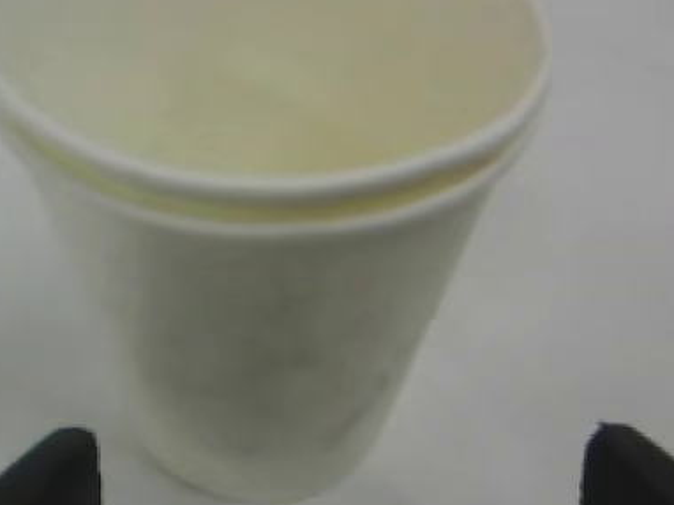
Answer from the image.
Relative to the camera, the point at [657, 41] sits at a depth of 26 cm.
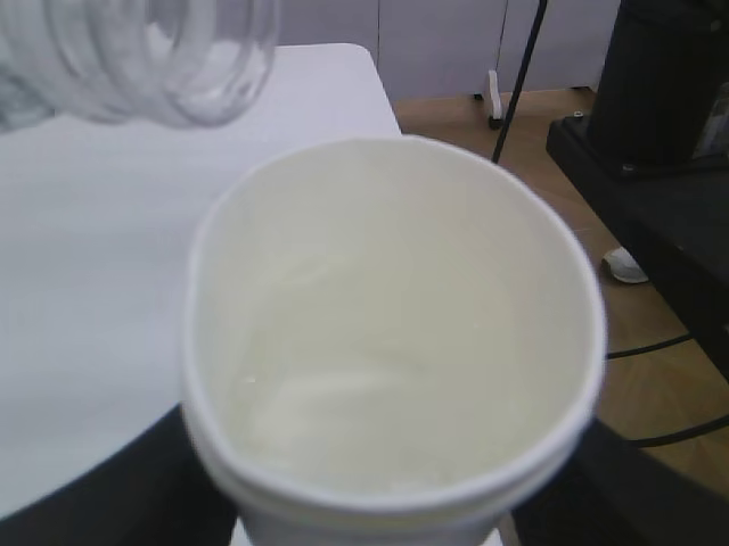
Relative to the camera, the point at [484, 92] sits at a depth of 209 cm.
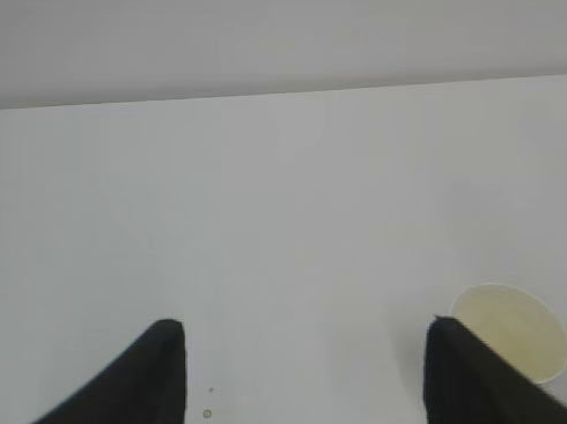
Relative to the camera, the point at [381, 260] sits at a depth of 49 cm.
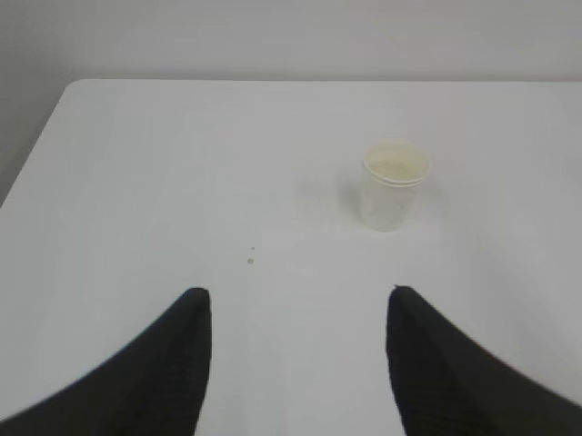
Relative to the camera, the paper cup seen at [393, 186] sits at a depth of 46 cm.
